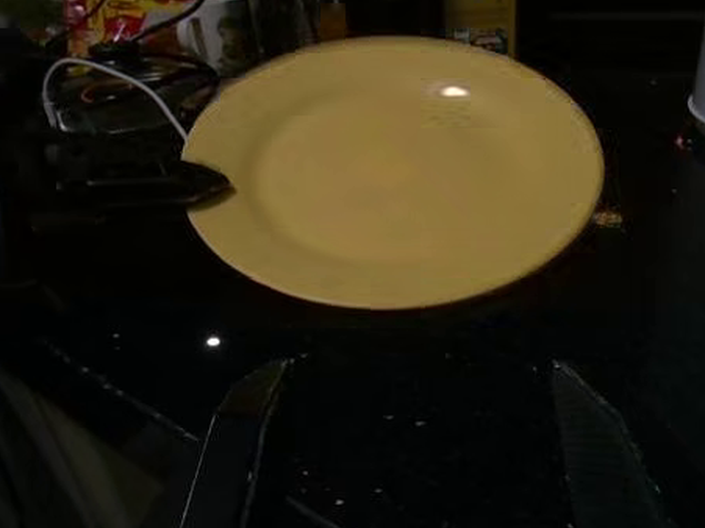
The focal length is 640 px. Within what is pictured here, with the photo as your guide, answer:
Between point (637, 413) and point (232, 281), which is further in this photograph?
point (232, 281)

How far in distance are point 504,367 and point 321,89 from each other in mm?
211

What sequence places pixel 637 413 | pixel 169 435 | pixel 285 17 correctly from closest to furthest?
pixel 637 413 < pixel 169 435 < pixel 285 17

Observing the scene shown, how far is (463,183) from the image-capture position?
30.3 cm

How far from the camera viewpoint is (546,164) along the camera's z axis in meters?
0.30

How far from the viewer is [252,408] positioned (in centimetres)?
8.7

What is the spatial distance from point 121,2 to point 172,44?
8.4 cm

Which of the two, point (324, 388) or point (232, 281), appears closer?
point (324, 388)

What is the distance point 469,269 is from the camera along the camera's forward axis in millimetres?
264

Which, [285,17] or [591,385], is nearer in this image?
[591,385]

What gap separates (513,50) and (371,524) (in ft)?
1.63

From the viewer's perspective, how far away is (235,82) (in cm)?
36.5

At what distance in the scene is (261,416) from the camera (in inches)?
3.34

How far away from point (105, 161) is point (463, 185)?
16.6 cm

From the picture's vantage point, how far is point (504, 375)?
0.22m

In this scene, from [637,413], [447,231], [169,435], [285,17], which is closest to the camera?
[637,413]

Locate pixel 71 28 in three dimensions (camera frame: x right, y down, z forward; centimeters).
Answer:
(-33.3, -27.8, 77.0)

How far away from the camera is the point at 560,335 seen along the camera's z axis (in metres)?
0.23

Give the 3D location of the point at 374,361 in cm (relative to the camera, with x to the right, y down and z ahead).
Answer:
(0.8, 3.5, 23.1)

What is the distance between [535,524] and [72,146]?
0.816 feet

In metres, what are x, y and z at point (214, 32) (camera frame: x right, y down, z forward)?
(-0.155, -0.260, 0.726)

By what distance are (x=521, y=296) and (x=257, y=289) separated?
0.376 ft

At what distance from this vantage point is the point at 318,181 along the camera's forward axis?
1.047ft
